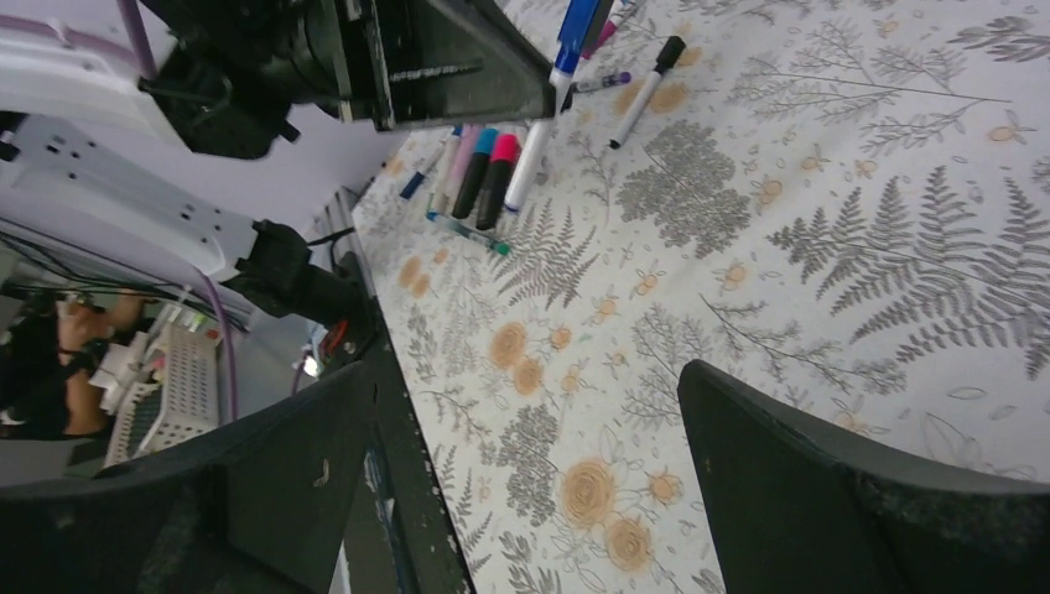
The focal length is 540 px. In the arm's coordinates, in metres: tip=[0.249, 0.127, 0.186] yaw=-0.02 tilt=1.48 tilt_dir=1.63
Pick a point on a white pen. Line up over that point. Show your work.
White pen: pixel (672, 50)
Where the gripper would land: (771, 489)
Error right in the picture ≈ 0.011 m (measured in the arm's xy plane; from this camera angle, the point appears left of the landing spot)
Error up in the picture ≈ 0.345 m
Picture right, in the arm's axes = (cos(yaw), sin(yaw)) = (cos(-0.02), sin(-0.02)) = (1.000, -0.020)
Picture up, in the arm's axes = (-sin(yaw), cos(yaw)) = (0.020, 1.000)
Move = error right × picture right + error up × picture up = 0.011 × (1.000, -0.020) + 0.345 × (0.020, 1.000) = (0.018, 0.345) m
Target = tip + move = (0.249, 0.127) + (0.018, 0.345) = (0.267, 0.472) m
Length of the move = √(0.018² + 0.345²) = 0.345 m
Lined up to begin with (within 0.02 m)? 0.345 ≥ 0.02, so no
